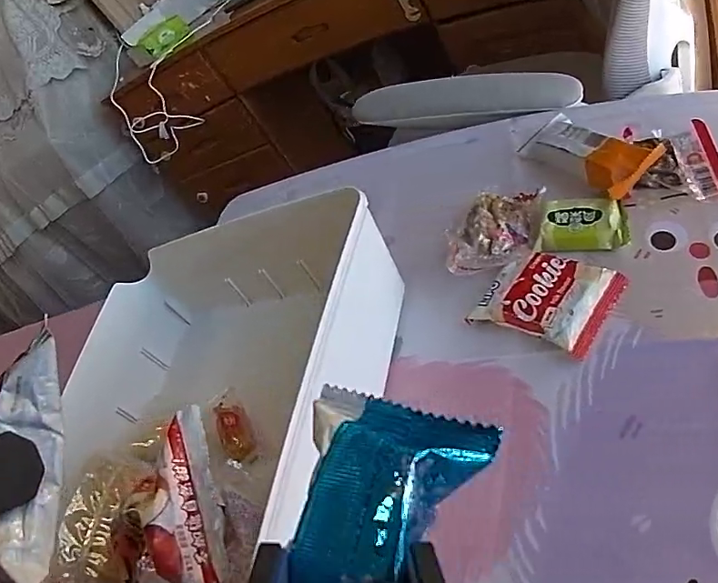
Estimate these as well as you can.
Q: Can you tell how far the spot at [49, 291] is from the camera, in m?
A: Close to 1.72 meters.
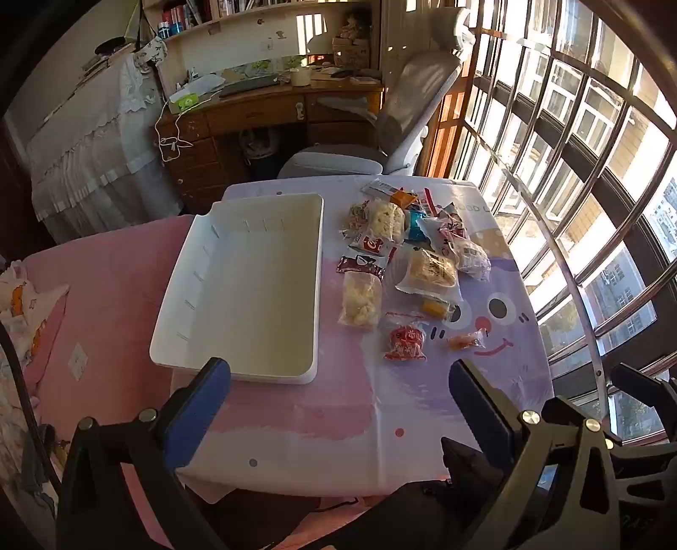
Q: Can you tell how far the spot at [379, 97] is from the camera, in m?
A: Close to 0.91 meters.
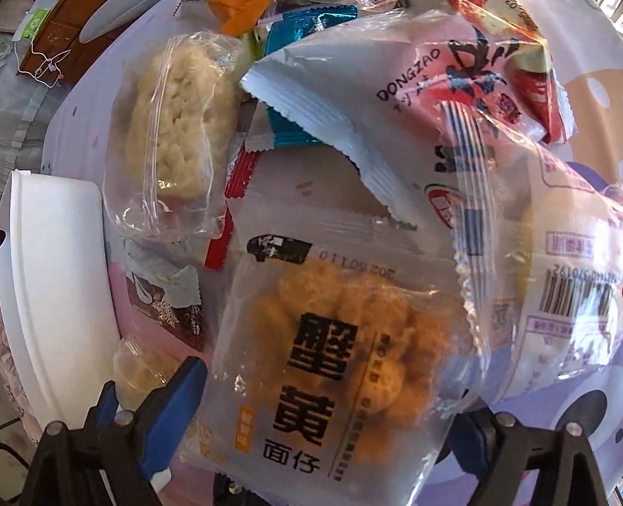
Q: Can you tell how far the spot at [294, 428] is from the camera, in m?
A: Close to 0.08 meters.
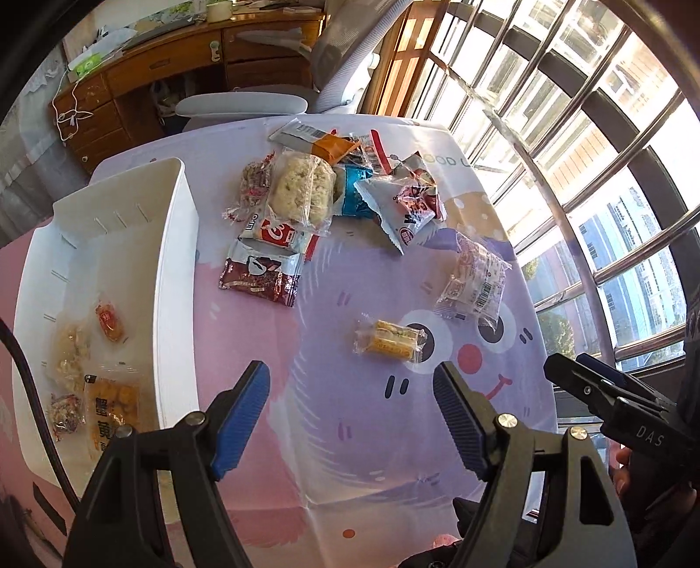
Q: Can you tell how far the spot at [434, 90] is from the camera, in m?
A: Close to 0.53 meters.
